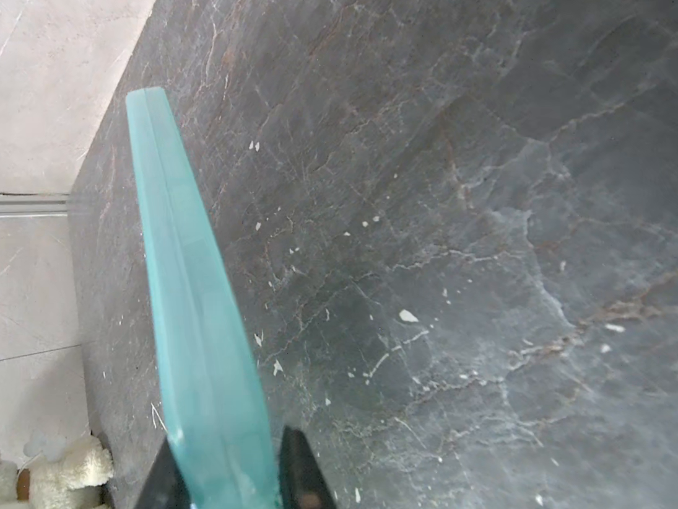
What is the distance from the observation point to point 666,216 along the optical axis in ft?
0.502

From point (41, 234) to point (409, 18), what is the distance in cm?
84.9

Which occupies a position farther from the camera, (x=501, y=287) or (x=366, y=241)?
(x=366, y=241)

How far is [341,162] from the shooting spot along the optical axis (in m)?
0.235

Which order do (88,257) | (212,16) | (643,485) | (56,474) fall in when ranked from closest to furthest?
(643,485) < (212,16) < (56,474) < (88,257)

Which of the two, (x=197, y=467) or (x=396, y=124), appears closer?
(x=197, y=467)

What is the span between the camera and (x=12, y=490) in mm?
510

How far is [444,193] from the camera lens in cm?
19.7

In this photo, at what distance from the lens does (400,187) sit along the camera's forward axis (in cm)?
21.2

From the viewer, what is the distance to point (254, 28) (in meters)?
0.276

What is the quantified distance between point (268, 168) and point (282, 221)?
36mm

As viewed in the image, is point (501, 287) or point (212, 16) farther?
point (212, 16)

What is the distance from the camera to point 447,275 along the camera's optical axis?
0.201 meters

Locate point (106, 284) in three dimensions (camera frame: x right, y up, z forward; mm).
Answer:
(-334, -42, 548)

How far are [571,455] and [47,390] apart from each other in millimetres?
826

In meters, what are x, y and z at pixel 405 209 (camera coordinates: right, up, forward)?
(0.029, 0.021, 0.212)

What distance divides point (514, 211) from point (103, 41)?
48.3 centimetres

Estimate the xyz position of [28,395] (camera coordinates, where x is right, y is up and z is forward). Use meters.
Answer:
(-0.562, -0.243, 0.673)

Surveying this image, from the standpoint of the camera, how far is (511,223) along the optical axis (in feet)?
0.596

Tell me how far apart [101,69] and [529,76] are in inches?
19.98

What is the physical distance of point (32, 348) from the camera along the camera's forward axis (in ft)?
2.278

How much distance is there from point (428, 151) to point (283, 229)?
108 mm

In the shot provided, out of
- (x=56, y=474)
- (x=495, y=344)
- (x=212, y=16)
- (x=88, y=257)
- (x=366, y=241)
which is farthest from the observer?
(x=88, y=257)
